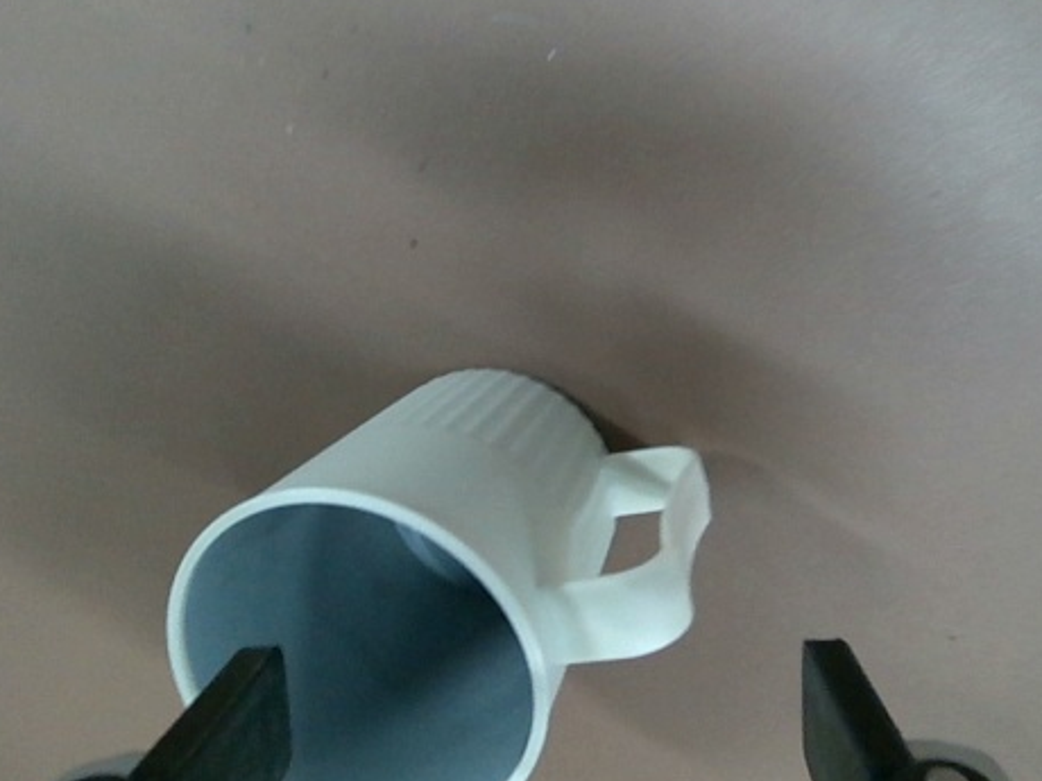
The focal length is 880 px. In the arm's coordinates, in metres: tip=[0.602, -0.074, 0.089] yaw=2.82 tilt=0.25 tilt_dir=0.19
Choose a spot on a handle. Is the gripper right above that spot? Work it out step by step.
Handle: pixel (628, 614)
Going straight down, the gripper lands at: (557, 634)
Error right in the picture ~ 0.013 m
Error up in the picture ~ 0.003 m
Picture right, in the arm's axes = (cos(yaw), sin(yaw)) = (cos(2.82), sin(2.82)) = (-0.949, 0.316)
Picture up, in the arm's axes = (-sin(yaw), cos(yaw)) = (-0.316, -0.949)
Move = error right * picture right + error up * picture up = 0.013 * (-0.949, 0.316) + 0.003 * (-0.316, -0.949) = (-0.013, 0.001) m
Target = tip + move = (0.602, -0.074) + (-0.013, 0.001) = (0.589, -0.073) m
Length of the move = sqrt((-0.013)**2 + 0.001**2) = 0.013 m
Lined up (within 0.02 m)? 0.013 < 0.02, so yes
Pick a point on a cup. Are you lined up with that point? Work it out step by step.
Cup: pixel (426, 582)
Going straight down, the gripper lands at: (557, 634)
Error right in the picture ~ -0.062 m
Error up in the picture ~ -0.035 m, after correcting for the viewing angle (in raw pixels, the point is above the landing spot)
Picture right, in the arm's axes = (cos(yaw), sin(yaw)) = (cos(2.82), sin(2.82)) = (-0.949, 0.316)
Picture up, in the arm's axes = (-sin(yaw), cos(yaw)) = (-0.316, -0.949)
Move = error right * picture right + error up * picture up = -0.062 * (-0.949, 0.316) + (-0.035) * (-0.316, -0.949) = (0.070, 0.014) m
Target = tip + move = (0.602, -0.074) + (0.070, 0.014) = (0.672, -0.060) m
Length of the move = sqrt(0.070**2 + 0.014**2) = 0.071 m
Lined up (within 0.02 m)? 0.071 >= 0.02, so no
